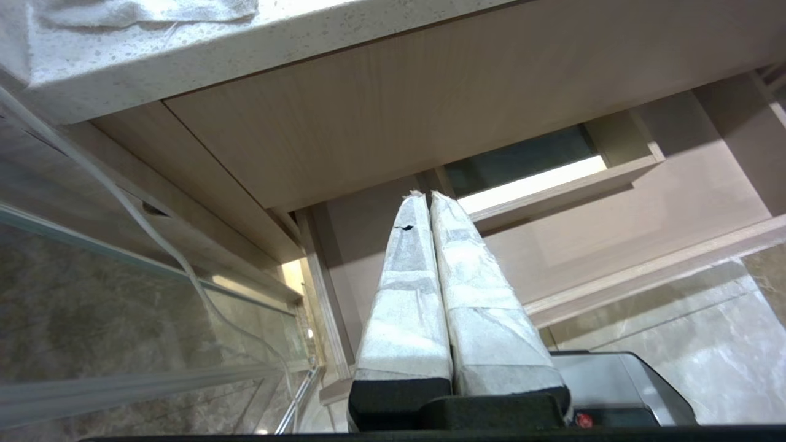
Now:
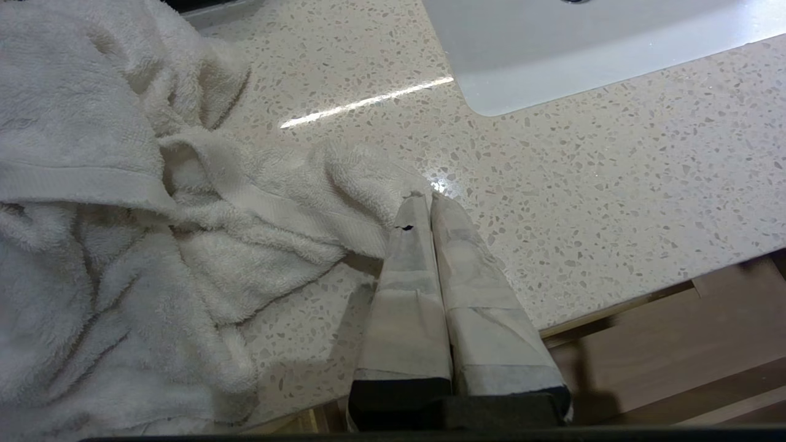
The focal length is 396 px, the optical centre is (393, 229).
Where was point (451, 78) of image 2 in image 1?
out of view
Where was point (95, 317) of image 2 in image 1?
out of view
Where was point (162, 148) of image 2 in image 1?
out of view
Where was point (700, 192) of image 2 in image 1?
out of view
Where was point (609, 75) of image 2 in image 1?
out of view
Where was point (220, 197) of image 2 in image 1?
out of view
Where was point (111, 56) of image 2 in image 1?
out of view
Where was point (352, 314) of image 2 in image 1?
out of view
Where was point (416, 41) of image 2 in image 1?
out of view
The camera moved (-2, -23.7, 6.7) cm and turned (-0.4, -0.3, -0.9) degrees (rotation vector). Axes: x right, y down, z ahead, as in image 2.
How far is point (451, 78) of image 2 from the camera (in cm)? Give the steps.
Match in image 1: out of view, so can't triangulate
Depth by eye ~ 25.5 cm
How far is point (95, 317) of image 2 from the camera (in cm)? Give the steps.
Match in image 1: out of view, so can't triangulate
Depth by eye ~ 18.9 cm
